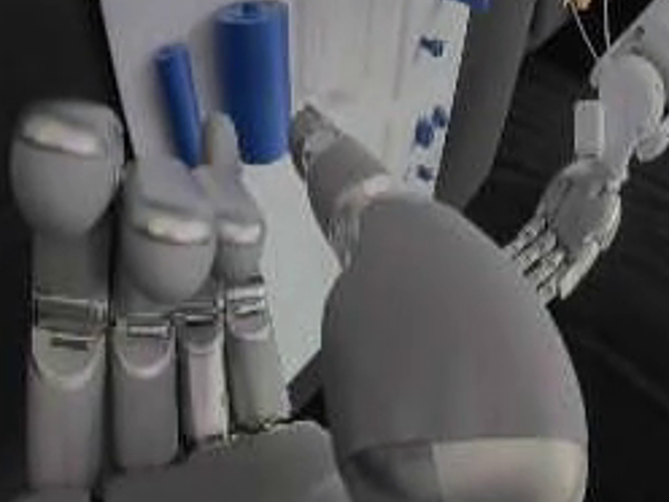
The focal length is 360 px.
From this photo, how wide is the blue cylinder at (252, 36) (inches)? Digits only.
1.3

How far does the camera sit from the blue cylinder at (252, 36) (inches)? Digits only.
5.8

